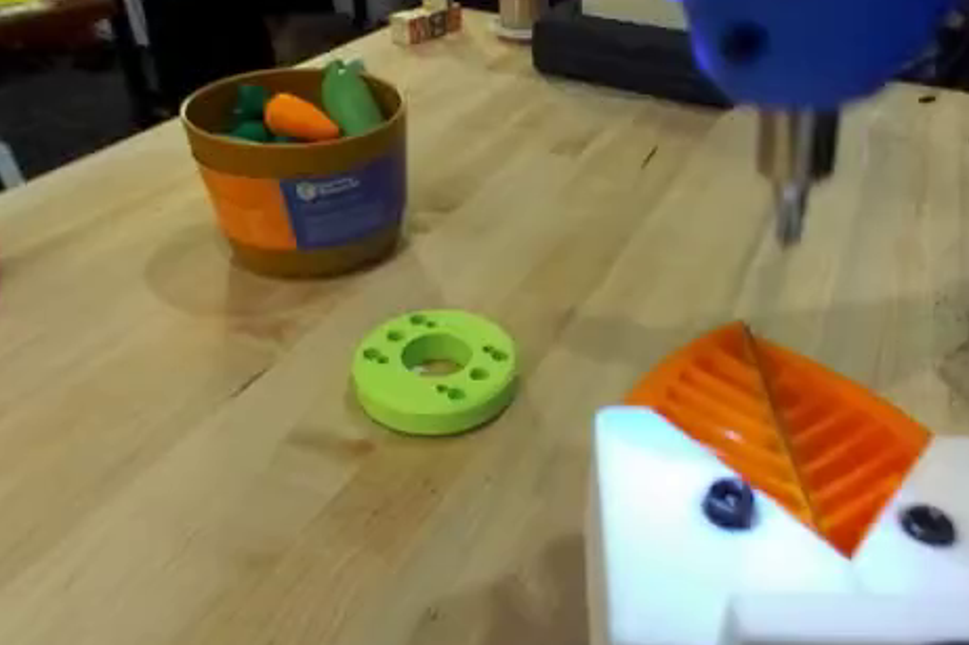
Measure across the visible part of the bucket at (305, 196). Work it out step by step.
Real size ~ 12.2 cm
Edges: (200, 173), (404, 173)
Size in the image = 404 - 200 = 204 px
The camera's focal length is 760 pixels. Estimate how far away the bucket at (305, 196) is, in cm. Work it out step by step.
Depth = focal length * real size / size in the image = 760 * 12.2 / 204 = 45.5 cm
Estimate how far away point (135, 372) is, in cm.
42.8
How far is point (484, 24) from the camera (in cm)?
101.1
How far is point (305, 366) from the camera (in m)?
0.438
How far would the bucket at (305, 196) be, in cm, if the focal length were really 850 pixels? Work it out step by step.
Depth = focal length * real size / size in the image = 850 * 12.2 / 204 = 50.8 cm
